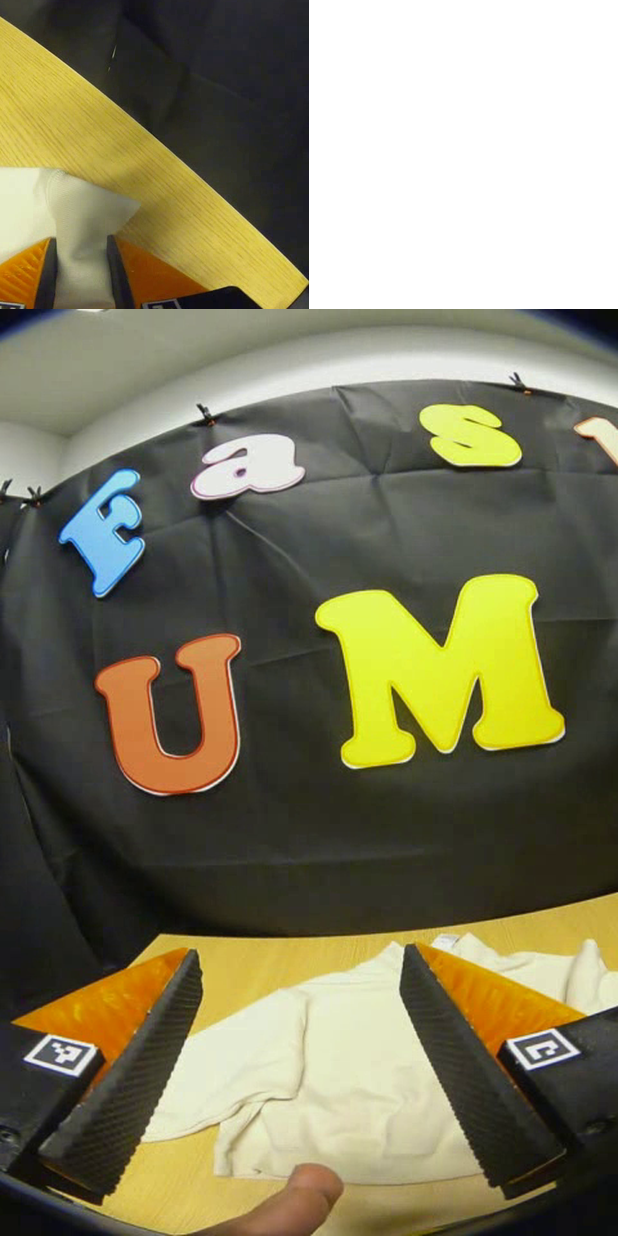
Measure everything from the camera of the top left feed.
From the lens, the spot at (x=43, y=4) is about 411 millimetres away.
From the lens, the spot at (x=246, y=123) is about 521 millimetres away.
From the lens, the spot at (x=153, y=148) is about 202 millimetres away.
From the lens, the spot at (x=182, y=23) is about 429 millimetres away.
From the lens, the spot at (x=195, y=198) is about 191 millimetres away.
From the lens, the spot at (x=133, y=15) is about 494 millimetres away.
